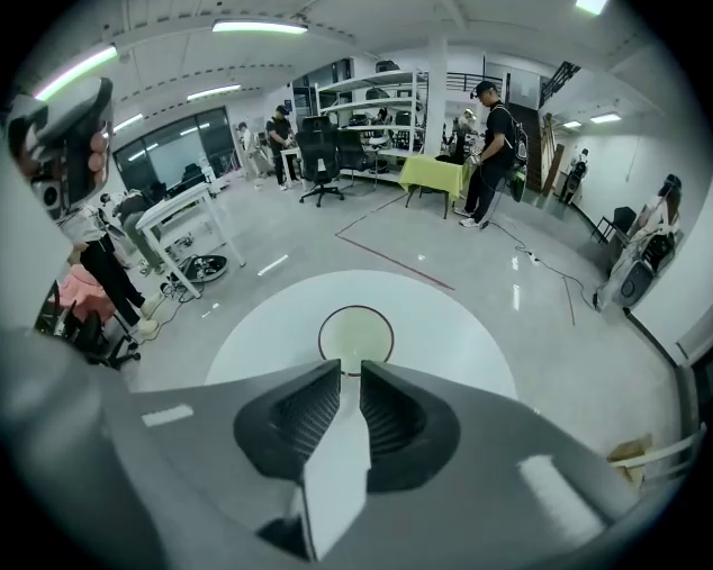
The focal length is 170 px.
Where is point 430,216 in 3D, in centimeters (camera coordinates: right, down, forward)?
(94.9, -87.8, 200.7)

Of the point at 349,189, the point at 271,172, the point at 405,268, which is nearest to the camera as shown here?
the point at 405,268

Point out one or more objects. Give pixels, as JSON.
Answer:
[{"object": "cup", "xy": [357, 333]}, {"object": "spoon", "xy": [349, 359]}]

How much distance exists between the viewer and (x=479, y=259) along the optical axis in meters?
1.453

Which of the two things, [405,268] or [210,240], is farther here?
[210,240]

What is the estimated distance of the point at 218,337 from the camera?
1002 millimetres

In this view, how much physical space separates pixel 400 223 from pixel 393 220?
102 mm

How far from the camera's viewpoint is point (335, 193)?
99.93 inches

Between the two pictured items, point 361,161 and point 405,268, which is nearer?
point 405,268

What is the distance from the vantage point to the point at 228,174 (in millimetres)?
4264

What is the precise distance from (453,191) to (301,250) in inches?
70.14

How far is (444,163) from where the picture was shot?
1.525 metres

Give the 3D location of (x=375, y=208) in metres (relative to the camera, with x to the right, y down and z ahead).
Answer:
(0.252, -1.033, 2.179)

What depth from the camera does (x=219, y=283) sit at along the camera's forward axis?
1.355 meters

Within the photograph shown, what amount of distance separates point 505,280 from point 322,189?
8.621ft

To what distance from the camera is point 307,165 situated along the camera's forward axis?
191.6cm

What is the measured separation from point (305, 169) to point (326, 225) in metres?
0.890

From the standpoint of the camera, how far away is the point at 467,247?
61.85 inches
